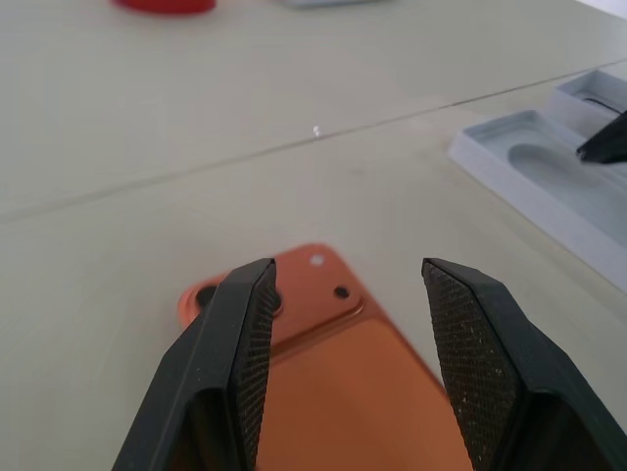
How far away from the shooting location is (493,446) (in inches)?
2.54

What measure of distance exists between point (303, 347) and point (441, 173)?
17.0cm

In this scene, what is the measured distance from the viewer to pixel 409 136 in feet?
0.957

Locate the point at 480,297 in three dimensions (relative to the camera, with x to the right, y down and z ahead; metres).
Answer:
(0.031, 0.011, 0.073)

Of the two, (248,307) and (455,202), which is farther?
(455,202)

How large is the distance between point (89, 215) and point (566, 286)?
0.252 metres

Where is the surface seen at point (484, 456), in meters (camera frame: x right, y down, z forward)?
(0.030, 0.038, 0.067)

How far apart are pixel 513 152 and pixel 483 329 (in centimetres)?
26.2

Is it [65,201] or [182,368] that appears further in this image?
[65,201]

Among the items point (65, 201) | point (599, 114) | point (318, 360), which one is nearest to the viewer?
point (318, 360)

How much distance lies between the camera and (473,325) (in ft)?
0.237

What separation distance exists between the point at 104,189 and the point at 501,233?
22.8 cm

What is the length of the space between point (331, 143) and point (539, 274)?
154 millimetres

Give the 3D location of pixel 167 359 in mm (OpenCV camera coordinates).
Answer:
(-25, 20, 64)

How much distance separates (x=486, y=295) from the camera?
73 mm

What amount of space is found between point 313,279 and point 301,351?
35 mm

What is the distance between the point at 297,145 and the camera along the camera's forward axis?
0.266 metres

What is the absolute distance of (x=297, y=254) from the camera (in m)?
0.180

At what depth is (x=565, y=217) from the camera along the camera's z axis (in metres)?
0.234

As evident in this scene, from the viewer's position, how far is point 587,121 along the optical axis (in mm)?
338

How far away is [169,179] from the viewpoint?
0.227 m

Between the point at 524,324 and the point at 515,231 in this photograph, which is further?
the point at 515,231

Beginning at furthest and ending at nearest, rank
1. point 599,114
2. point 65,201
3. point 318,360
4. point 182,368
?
point 599,114 > point 65,201 > point 318,360 > point 182,368
